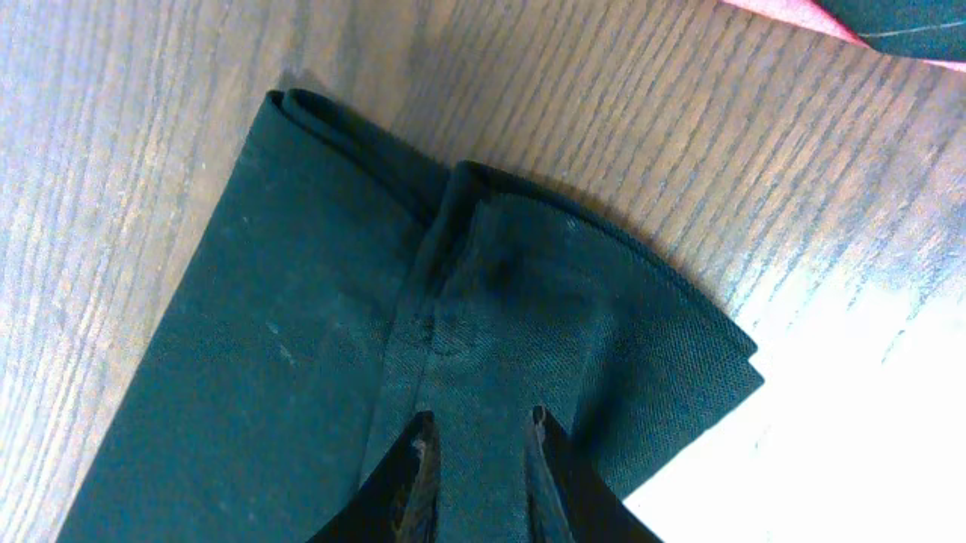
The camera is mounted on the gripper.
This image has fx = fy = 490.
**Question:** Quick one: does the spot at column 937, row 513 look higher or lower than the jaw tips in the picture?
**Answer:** lower

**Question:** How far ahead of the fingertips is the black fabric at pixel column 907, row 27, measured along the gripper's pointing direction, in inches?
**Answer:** 1.9 inches

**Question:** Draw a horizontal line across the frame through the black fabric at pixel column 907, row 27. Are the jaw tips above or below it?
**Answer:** below

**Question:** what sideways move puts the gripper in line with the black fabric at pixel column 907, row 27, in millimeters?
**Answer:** 94 millimeters to the right

